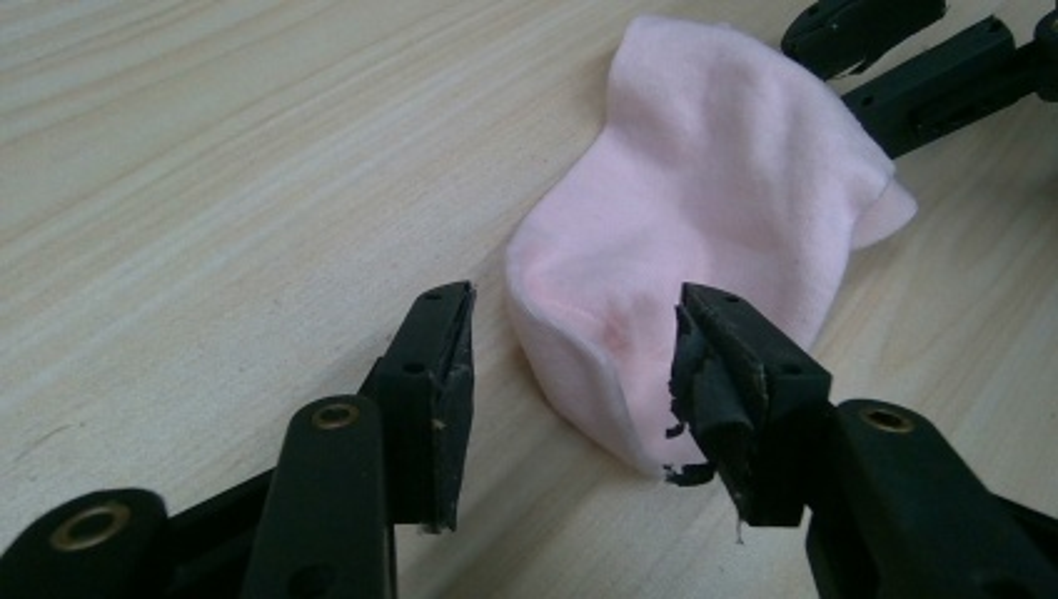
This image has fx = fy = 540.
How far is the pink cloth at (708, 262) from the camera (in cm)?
14.2
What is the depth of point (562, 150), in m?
0.156
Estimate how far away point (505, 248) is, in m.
0.139
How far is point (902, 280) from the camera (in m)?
0.156
